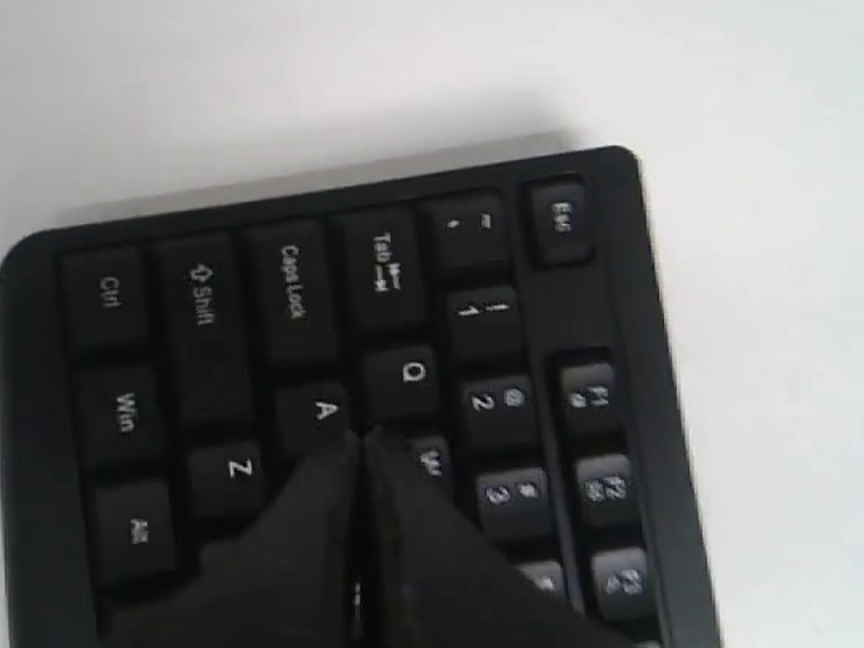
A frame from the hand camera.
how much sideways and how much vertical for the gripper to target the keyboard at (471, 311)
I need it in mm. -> 24 to the right, 15 up
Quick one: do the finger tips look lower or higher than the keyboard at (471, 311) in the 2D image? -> lower
